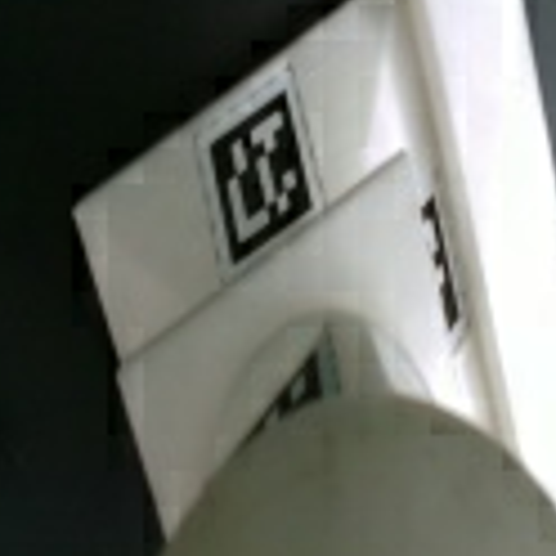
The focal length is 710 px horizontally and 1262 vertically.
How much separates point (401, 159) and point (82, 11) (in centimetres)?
9.3

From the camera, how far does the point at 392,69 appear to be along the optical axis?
17.1cm

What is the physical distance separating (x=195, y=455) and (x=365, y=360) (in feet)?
0.117

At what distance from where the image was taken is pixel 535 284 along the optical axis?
161 mm

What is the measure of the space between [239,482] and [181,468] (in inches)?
2.43

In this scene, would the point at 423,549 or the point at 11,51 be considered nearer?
the point at 423,549

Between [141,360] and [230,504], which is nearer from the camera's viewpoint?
[230,504]

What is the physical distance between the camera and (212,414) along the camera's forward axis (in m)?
0.130

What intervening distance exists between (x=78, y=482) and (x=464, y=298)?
0.349 ft

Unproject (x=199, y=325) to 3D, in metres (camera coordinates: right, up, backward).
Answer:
(-0.014, -0.005, -0.129)

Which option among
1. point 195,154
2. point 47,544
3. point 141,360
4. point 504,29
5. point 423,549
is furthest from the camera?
point 47,544

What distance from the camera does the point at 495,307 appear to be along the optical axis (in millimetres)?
162

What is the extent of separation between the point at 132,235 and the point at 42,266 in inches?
1.10

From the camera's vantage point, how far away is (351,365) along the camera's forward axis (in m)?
0.110

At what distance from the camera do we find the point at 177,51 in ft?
0.603

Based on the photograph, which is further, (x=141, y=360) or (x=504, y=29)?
(x=504, y=29)

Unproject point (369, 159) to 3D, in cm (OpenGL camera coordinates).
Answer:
(2.2, 1.6, -17.1)

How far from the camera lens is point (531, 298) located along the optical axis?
0.162 m

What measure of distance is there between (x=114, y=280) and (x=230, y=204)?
3.1 centimetres

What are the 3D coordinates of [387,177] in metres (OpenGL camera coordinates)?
(0.020, 0.010, -0.126)

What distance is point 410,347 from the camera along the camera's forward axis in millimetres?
130

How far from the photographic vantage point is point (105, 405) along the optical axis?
0.194m

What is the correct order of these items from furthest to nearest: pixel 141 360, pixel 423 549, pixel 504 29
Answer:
pixel 504 29, pixel 141 360, pixel 423 549
